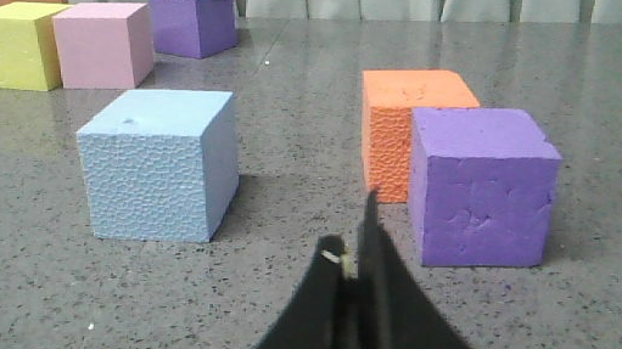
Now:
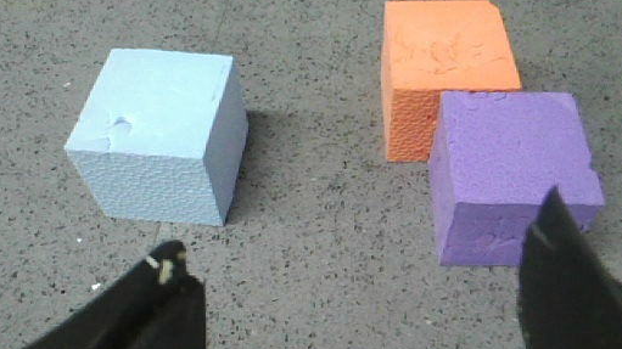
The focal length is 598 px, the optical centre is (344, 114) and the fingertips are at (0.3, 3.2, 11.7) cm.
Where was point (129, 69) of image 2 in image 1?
[140, 97]
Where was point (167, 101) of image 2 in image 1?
[172, 110]
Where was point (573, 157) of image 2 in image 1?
[530, 136]
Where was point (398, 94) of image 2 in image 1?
[375, 112]
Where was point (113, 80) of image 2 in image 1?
[125, 103]
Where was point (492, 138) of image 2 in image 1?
[458, 128]
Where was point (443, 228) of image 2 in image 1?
[420, 215]
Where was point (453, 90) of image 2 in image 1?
[422, 107]
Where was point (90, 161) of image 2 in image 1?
[97, 148]
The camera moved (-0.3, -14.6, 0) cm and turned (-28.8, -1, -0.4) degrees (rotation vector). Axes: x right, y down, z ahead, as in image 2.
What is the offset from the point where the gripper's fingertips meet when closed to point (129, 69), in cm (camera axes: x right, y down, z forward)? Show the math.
In image 1: (140, 97)
Lens distortion: small
With the camera's turn undone = (140, 97) rotated by (28.8, 1, 0.4) degrees = (122, -238)
Parallax in y = -238 - 69 = -307 px
Pixels from centre = -238 - 114 = -352 px
Depth = (focal length · move down - pixels from centre · move ahead) / parallax = (598 · (-14.6) - (-352) · 0) / (-307) = (-8730.8 - 0) / (-307) = -8730.8 / (-307) = 28.4 cm
Right of the camera = (x - centre x) · depth / focal length = (129 - 344) · 28.4 / 598 = -10.2 cm
Down from the camera = (y - centre y) · depth / focal length = (69 - 114) · 28.4 / 598 = -2.1 cm
Offset = (right, down, depth) - fingertips = (-10.2, -2.1, 28.4) - (0.3, 3.2, 11.7) = (-10.5, -5.3, 16.7) cm
Between the fingers? no
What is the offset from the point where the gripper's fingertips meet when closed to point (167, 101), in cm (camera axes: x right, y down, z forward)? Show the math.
In image 1: (172, 110)
Lens distortion: small
With the camera's turn undone = (172, 110) rotated by (28.8, 1, 0.4) degrees = (161, -220)
Parallax in y = -220 - 101 = -321 px
Pixels from centre = -220 - 114 = -334 px
Depth = (focal length · move down - pixels from centre · move ahead) / parallax = (598 · (-14.6) - (-334) · 0) / (-321) = (-8730.8 - 0) / (-321) = -8730.8 / (-321) = 27.2 cm
Right of the camera = (x - centre x) · depth / focal length = (167 - 344) · 27.2 / 598 = -8.1 cm
Down from the camera = (y - centre y) · depth / focal length = (101 - 114) · 27.2 / 598 = -0.6 cm
Offset = (right, down, depth) - fingertips = (-8.1, -0.6, 27.2) - (0.3, 3.2, 11.7) = (-8.4, -3.8, 15.5) cm
Between the fingers? no
